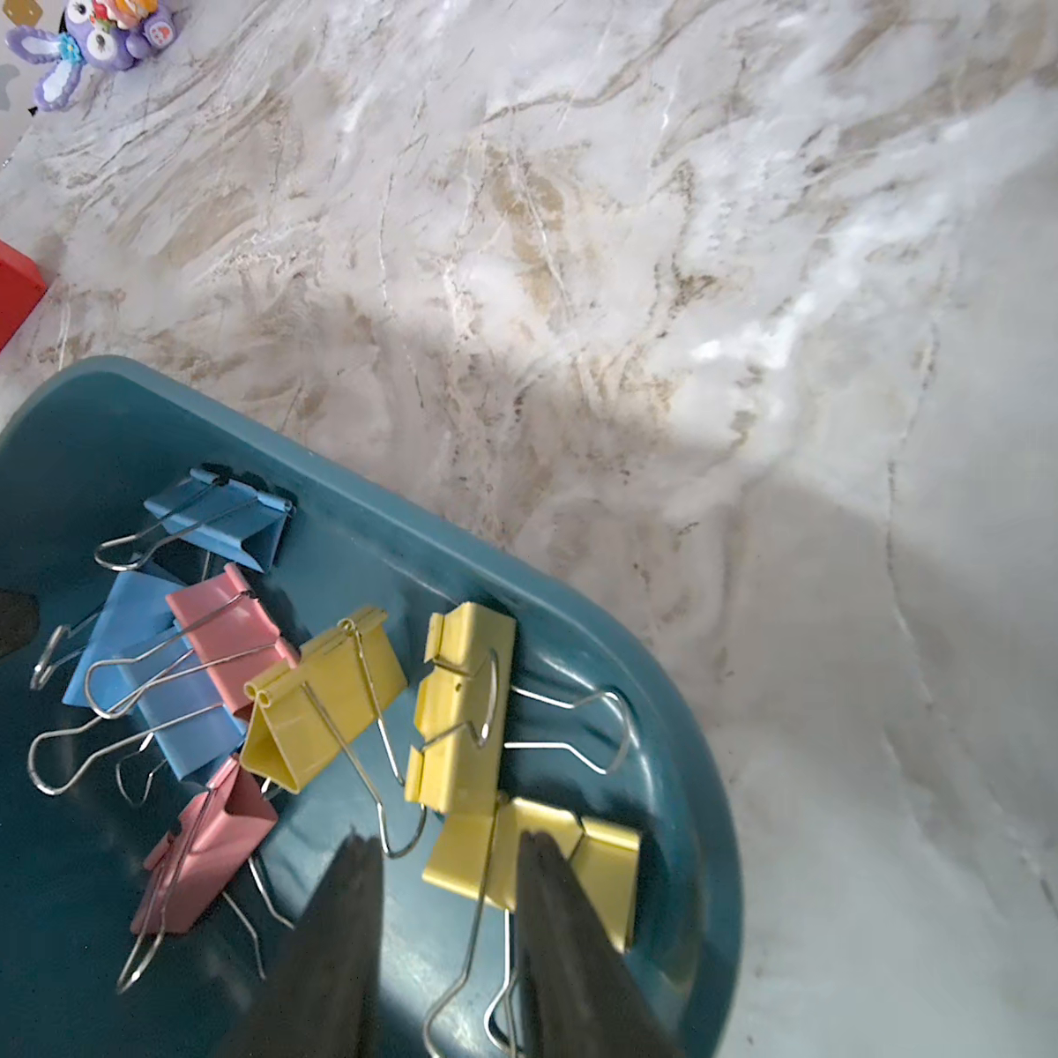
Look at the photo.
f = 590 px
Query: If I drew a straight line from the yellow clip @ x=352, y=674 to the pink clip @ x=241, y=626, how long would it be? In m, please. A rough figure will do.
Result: Around 0.06 meters.
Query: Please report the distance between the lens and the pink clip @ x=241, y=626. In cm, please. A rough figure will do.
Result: Around 21 centimeters.
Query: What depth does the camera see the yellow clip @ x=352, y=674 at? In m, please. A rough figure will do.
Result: Around 0.17 meters.
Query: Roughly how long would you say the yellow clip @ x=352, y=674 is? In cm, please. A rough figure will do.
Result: Around 5 centimeters.
